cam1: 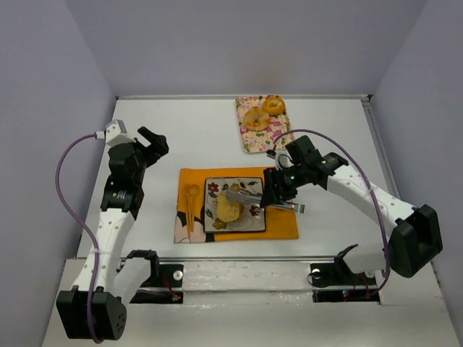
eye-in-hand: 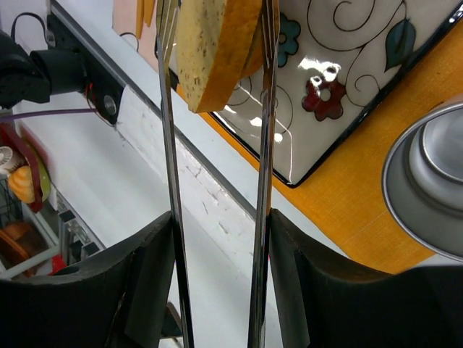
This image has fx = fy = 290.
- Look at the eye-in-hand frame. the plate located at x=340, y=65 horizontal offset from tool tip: 8.2 centimeters to the right
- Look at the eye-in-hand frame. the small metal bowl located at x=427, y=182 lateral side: Right
